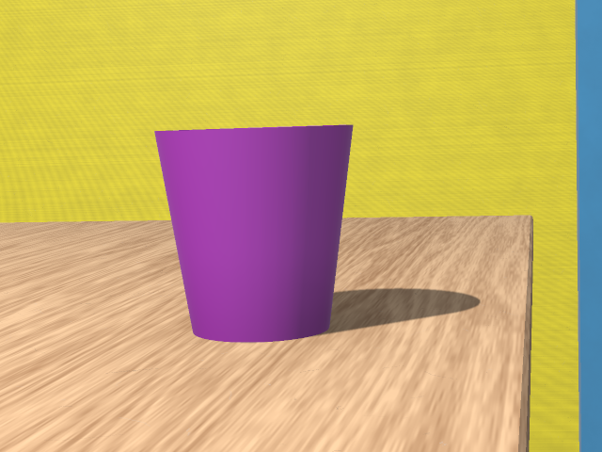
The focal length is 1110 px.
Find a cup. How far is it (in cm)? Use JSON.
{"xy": [257, 226], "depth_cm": 45.0}
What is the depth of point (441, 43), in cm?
294.0
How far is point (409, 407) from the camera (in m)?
0.350
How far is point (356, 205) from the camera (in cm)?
300.2
